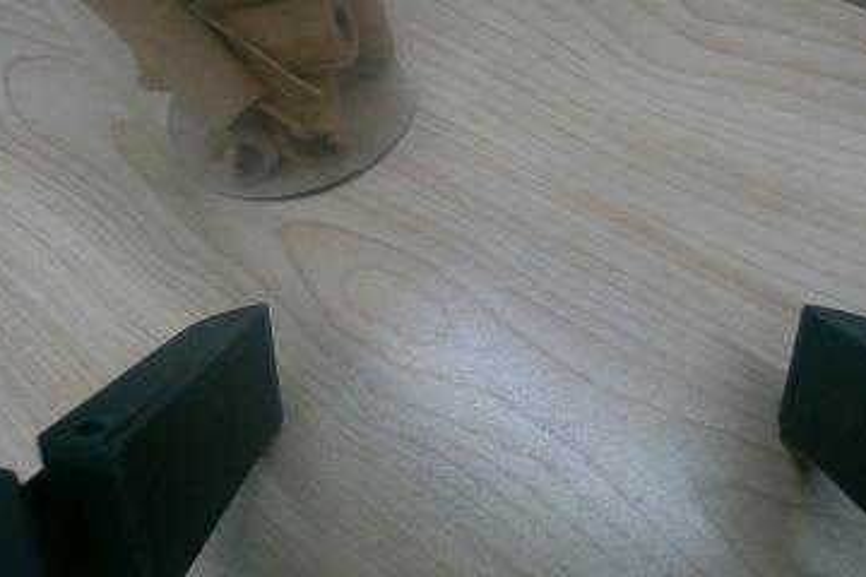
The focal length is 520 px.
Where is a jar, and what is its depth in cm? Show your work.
Location: (261, 82)
Endpoints: (119, 98), (412, 98)
Apparent size = 412 - 119 = 293 px
Physical size ≈ 6.0 cm
Depth = focal length * physical size / apparent size = 520 * 6.0 / 293 = 10.6 cm
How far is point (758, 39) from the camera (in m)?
0.142
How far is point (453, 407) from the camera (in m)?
0.097
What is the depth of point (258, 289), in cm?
10.8
